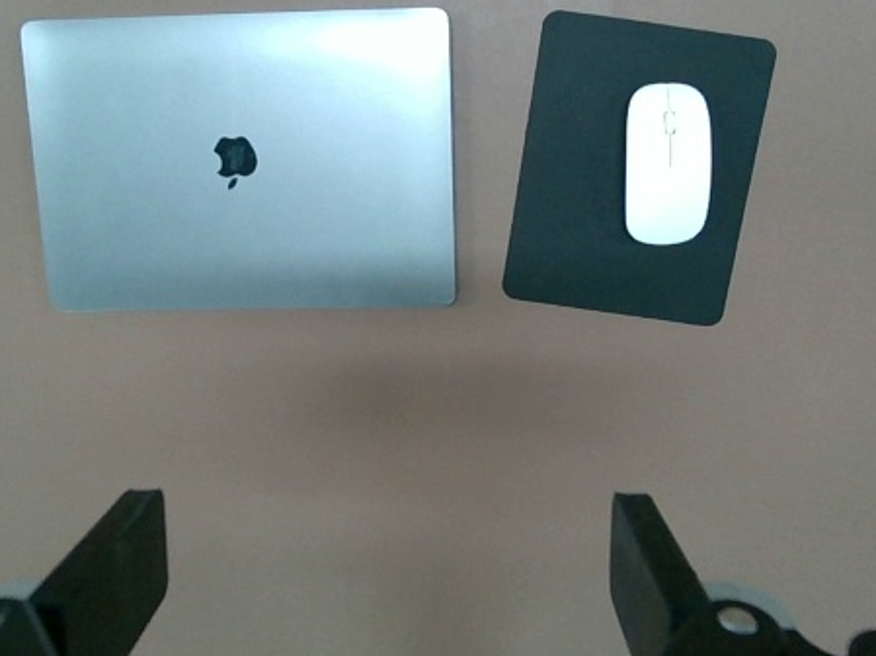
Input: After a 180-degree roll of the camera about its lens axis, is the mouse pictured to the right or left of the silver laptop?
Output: Left.
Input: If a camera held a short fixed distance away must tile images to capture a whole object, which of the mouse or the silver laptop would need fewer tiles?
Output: The mouse.
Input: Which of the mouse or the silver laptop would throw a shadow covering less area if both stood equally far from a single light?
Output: The mouse.
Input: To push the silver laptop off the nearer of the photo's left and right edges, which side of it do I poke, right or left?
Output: Right.
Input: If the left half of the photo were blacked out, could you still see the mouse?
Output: Yes.
